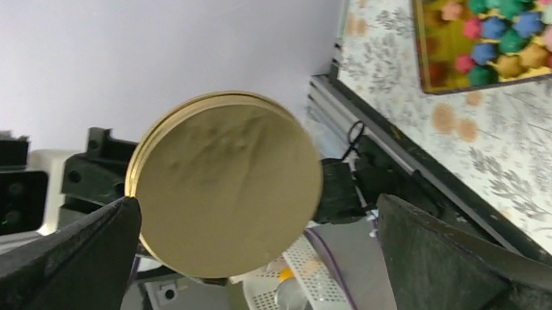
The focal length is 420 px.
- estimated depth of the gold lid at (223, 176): 172 mm
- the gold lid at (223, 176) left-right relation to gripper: left
